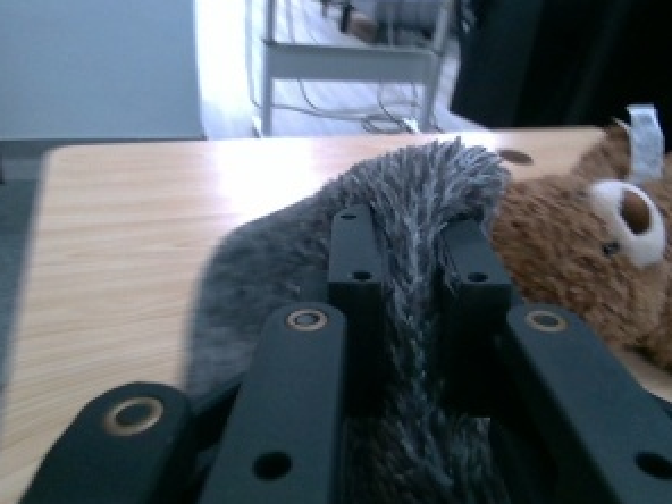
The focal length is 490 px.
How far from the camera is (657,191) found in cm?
34.3

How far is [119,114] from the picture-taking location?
1.78m

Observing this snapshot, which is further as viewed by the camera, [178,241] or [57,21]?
[57,21]

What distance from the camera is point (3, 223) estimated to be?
1.53m

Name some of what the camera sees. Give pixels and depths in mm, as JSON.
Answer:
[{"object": "grey furry cloth", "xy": [421, 187], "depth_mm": 112}]

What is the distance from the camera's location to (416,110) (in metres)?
2.37

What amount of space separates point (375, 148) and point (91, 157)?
31.6cm

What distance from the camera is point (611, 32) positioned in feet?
4.98

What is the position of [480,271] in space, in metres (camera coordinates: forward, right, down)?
(0.084, 0.025, 0.003)

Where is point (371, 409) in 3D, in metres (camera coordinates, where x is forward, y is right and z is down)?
(0.088, 0.006, 0.028)

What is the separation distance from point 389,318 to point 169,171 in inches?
18.55

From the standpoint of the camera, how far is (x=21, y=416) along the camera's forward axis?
27.7 cm

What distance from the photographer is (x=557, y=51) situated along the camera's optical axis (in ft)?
5.68

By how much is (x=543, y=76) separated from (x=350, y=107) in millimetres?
953

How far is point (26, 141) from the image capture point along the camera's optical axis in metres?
1.70

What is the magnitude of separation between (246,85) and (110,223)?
83.23 inches

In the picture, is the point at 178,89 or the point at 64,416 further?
the point at 178,89

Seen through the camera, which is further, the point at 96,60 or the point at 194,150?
the point at 96,60
